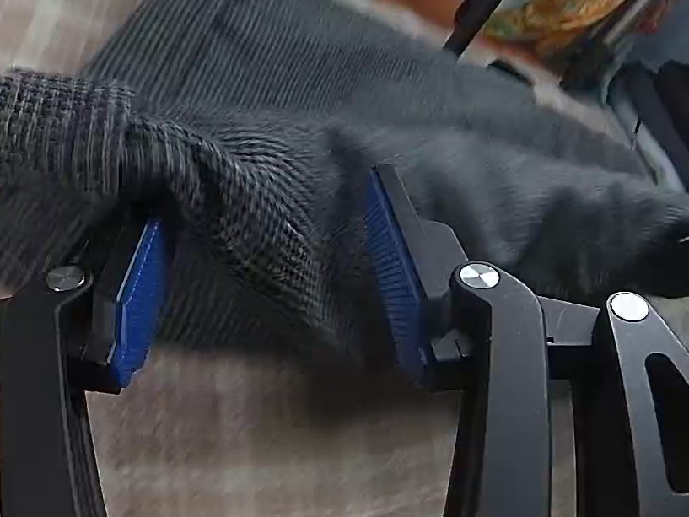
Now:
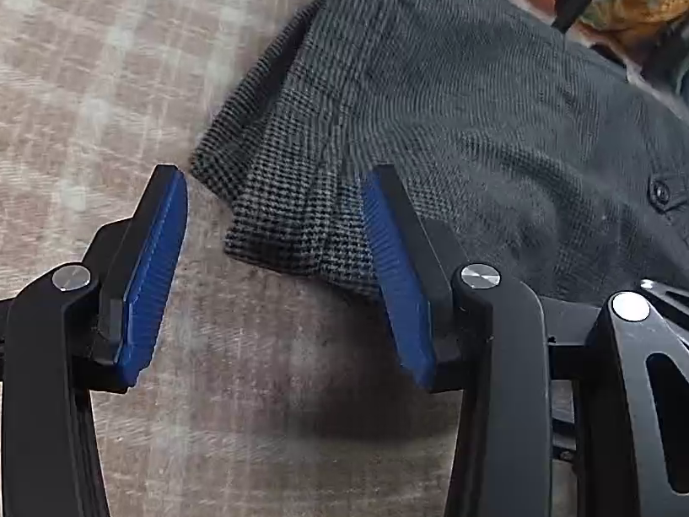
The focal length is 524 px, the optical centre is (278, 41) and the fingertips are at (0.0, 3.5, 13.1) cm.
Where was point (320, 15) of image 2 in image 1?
[108, 51]
